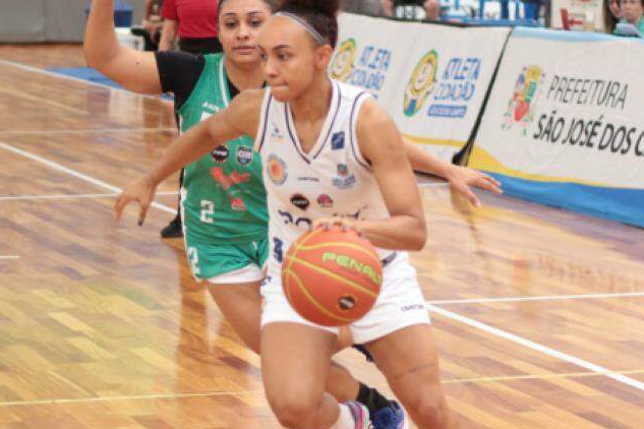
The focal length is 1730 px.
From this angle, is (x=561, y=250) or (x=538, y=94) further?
(x=538, y=94)

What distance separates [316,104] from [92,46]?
146 centimetres

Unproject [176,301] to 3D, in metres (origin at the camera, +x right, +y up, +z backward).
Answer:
(-0.74, -0.44, -8.83)

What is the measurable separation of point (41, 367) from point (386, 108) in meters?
7.70

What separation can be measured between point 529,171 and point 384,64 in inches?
117

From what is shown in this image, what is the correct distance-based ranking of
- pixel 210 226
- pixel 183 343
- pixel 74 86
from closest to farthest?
pixel 210 226 → pixel 183 343 → pixel 74 86

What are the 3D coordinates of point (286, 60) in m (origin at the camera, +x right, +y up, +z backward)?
(-0.10, 0.44, -4.90)

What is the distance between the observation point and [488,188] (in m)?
5.06

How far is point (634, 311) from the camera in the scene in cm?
862

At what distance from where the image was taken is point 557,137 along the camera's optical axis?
12120 millimetres

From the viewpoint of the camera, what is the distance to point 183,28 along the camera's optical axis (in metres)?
10.4

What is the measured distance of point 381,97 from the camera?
14848 millimetres

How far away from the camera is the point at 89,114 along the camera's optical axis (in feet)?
59.0

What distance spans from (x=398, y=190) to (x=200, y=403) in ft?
7.50

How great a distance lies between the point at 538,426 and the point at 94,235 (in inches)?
191

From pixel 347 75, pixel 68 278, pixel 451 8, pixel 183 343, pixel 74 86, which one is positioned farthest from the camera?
pixel 451 8

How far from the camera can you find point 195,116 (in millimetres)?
6335

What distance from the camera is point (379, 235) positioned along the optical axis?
4.71m

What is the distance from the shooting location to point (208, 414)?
6629 millimetres

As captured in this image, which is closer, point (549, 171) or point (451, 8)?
point (549, 171)

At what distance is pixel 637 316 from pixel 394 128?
3.94m

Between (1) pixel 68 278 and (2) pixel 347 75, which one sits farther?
(2) pixel 347 75

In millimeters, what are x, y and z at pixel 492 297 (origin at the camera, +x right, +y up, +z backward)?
(877, -425, -8986)
